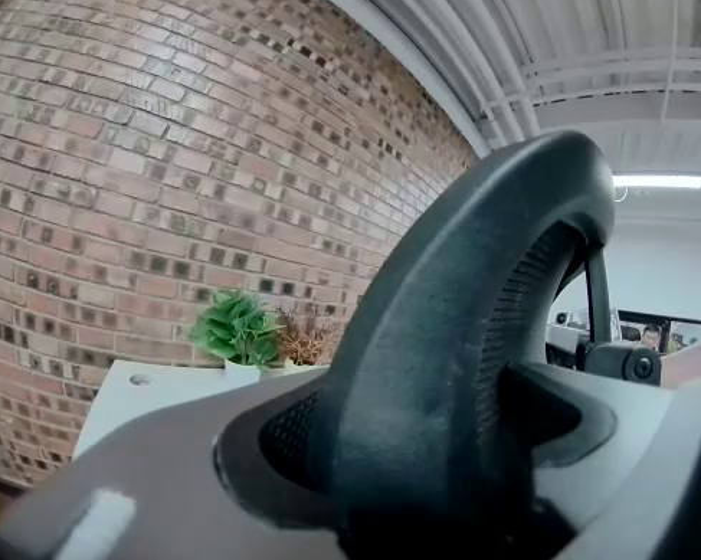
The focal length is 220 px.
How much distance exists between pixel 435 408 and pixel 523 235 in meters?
0.069

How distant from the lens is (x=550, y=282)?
3.06 inches

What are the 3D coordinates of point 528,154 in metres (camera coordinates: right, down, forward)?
(0.058, -0.042, 0.051)

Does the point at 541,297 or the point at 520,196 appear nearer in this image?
the point at 520,196

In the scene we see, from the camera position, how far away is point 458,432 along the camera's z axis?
0.073 metres

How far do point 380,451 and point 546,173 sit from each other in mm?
114

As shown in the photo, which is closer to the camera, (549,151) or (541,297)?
(549,151)

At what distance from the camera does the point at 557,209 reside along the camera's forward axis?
0.058 meters

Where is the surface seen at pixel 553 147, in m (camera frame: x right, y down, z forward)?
(0.071, -0.047, 0.049)

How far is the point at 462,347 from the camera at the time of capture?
0.066 metres

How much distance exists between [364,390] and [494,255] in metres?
0.060

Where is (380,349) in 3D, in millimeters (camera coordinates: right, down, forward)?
(9, 20, 62)

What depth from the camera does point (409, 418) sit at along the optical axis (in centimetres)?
6.6

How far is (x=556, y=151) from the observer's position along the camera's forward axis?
49mm

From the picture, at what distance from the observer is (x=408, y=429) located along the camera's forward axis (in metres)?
0.066

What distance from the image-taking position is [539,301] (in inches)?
3.13

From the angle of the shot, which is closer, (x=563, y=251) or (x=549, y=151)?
(x=549, y=151)

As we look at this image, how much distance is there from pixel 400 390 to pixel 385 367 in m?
0.011

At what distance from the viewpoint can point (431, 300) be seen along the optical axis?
0.202 feet

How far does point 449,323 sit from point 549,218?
2.22 inches

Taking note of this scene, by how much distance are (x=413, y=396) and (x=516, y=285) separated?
57mm
